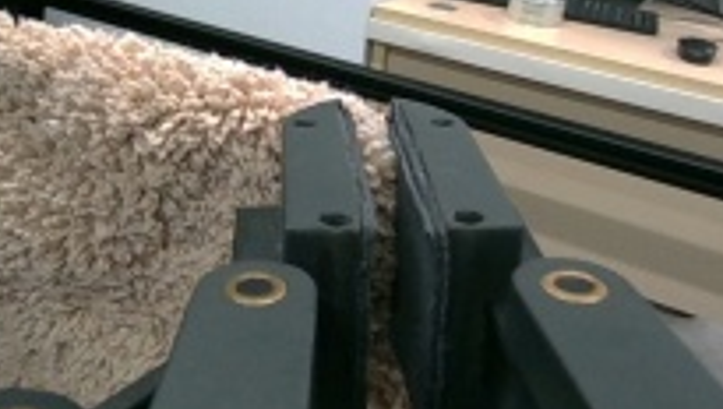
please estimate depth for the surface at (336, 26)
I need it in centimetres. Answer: approximately 144.4cm
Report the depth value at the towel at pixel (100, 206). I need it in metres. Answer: approximately 0.134m
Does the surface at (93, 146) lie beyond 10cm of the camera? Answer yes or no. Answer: yes
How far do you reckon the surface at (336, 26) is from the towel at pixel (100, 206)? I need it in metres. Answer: approximately 1.354m
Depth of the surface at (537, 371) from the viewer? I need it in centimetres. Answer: approximately 6.8cm
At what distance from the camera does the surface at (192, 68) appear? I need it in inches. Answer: approximately 5.4in
